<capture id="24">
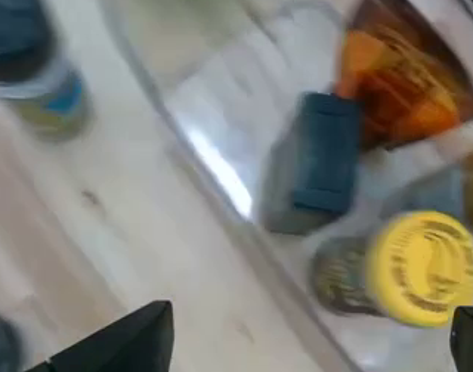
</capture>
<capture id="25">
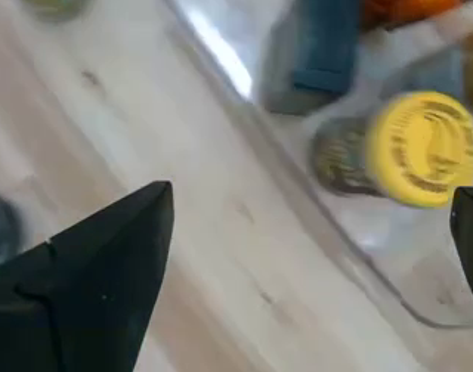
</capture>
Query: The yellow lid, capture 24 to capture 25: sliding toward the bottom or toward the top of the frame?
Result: toward the top
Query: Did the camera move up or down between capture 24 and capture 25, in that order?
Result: down
